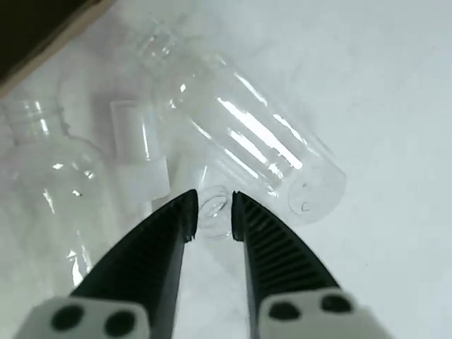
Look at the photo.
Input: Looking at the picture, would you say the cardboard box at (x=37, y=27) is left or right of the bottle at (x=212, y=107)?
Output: Left.
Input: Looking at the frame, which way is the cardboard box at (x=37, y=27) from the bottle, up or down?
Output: Up.
